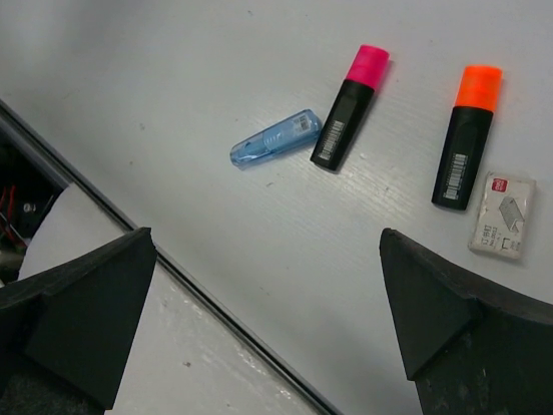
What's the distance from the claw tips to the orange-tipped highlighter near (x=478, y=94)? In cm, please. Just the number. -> 21.2
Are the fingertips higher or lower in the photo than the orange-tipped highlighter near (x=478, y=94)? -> Lower
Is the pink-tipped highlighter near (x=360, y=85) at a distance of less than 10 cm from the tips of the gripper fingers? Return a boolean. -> False
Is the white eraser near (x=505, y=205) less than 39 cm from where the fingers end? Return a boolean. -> True
